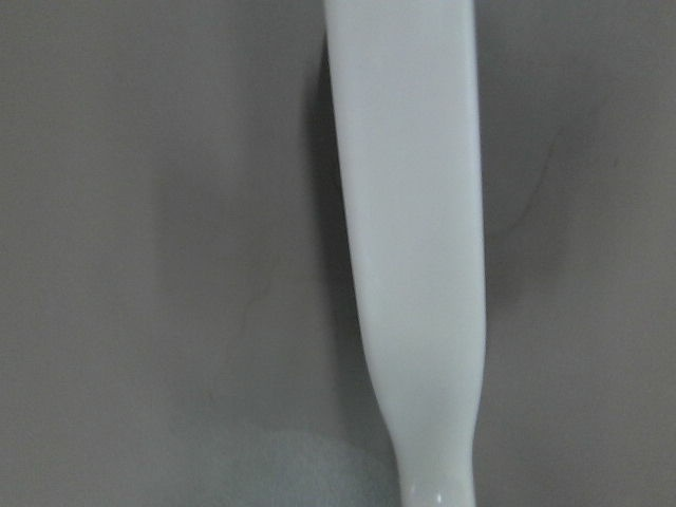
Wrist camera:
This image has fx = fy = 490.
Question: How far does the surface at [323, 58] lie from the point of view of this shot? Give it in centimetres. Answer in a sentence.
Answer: Relative to the camera, the surface at [323, 58] sits at a depth of 17.7 cm.

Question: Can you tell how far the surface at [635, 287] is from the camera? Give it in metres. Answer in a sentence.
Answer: From the viewpoint of this photo, the surface at [635, 287] is 0.197 m away.

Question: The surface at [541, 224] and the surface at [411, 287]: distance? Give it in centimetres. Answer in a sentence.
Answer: Taking depth into account, the surface at [541, 224] and the surface at [411, 287] are 7.3 cm apart.

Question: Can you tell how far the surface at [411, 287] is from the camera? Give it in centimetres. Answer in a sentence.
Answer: The z-distance from the camera to the surface at [411, 287] is 15.0 cm.

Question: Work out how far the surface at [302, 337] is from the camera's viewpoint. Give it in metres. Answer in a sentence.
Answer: Looking through the camera, the surface at [302, 337] is about 0.204 m away.

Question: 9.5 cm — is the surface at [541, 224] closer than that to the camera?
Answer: no

